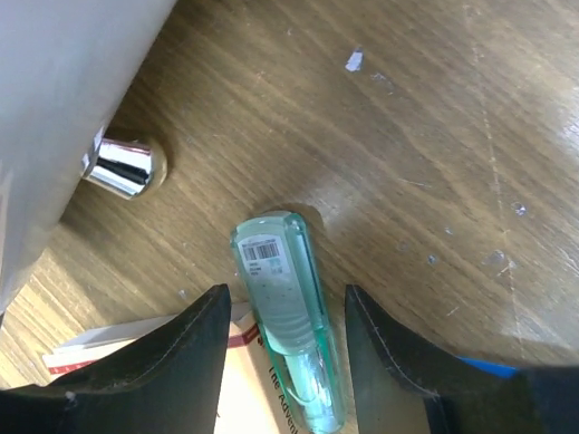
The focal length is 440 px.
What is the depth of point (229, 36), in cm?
14.4
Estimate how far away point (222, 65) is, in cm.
14.8
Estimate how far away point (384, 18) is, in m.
0.124
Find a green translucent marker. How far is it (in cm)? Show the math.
Location: (270, 243)
Opposite edges: (264, 335), (327, 313)
Size in pixels = sqrt((327 - 264)^2 + (335 - 313)^2) = 67 px
Physical size: about 2.3 cm
Distance = focal length * physical size / size in pixels = 440 * 2.3 / 67 = 15.1 cm
